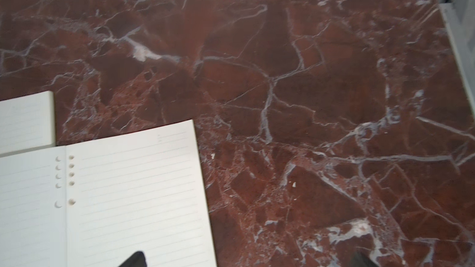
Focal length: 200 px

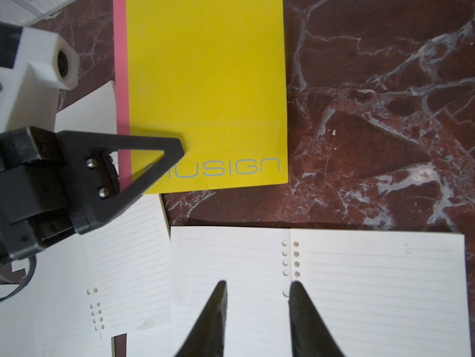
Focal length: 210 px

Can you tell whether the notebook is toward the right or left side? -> right
